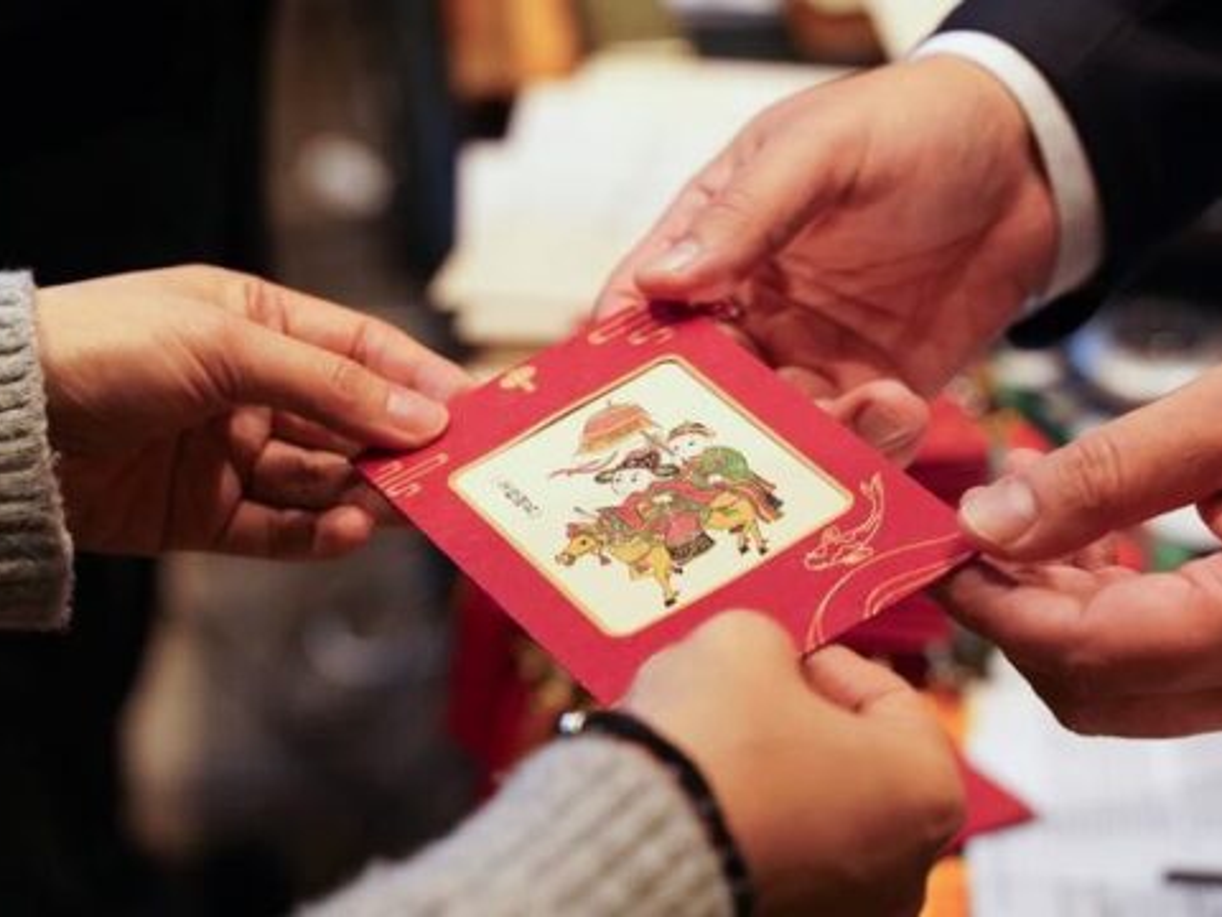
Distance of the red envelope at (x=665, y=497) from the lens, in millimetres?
The camera is 640 mm from the red envelope at (x=665, y=497).
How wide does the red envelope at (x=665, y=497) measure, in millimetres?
Probably around 102 mm.
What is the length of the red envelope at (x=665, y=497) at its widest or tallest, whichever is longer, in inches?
I'd guess 6.3 in.
